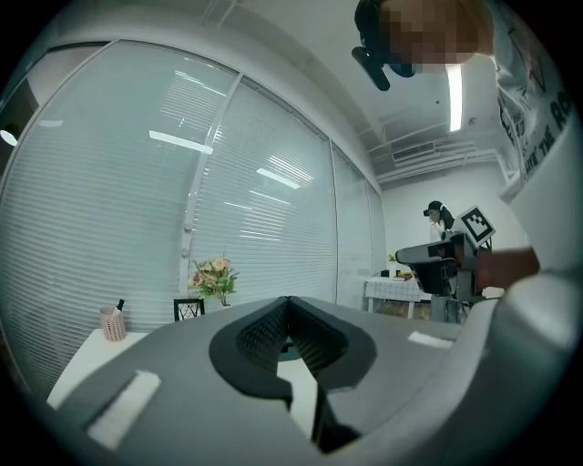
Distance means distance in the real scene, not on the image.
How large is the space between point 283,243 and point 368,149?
3.200 meters

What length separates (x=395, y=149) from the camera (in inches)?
90.28

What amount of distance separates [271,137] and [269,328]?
1.010 meters

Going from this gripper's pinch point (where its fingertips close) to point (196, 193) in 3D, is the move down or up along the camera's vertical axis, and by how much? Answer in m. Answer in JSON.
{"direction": "up", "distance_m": 0.203}

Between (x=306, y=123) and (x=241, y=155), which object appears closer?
(x=241, y=155)

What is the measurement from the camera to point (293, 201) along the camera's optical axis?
2.880 ft

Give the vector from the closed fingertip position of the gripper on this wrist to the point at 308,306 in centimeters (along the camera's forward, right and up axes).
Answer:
(-2.2, 0.7, 0.0)

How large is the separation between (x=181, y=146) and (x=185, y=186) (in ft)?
0.633

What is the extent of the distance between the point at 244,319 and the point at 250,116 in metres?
1.041

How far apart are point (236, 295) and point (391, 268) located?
197.0 centimetres

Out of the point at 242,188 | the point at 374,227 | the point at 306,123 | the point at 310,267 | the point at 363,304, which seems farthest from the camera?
the point at 374,227

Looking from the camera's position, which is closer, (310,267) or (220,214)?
(220,214)

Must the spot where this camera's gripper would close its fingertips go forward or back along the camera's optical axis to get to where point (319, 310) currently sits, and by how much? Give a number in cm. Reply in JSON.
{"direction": "back", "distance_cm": 3.3}

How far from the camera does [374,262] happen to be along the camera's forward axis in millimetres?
1901

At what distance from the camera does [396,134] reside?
2.051 m

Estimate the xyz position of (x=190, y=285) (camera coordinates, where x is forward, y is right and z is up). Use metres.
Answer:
(0.382, -0.315, -0.185)

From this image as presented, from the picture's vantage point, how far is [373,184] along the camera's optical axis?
94.26 inches

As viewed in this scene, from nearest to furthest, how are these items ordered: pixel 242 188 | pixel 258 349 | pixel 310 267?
1. pixel 258 349
2. pixel 242 188
3. pixel 310 267

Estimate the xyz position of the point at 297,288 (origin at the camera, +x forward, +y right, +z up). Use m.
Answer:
(0.818, 0.069, -0.368)

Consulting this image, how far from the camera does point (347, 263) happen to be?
49.26 inches

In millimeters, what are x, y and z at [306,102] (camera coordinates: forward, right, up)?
(1199, 226, 1423)

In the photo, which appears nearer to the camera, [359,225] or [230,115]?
[230,115]

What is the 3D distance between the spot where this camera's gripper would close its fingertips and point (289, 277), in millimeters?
717

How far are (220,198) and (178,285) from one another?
0.401 meters

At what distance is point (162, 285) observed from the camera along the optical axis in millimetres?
389

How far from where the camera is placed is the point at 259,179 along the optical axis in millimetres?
726

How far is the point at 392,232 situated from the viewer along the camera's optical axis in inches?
101.05
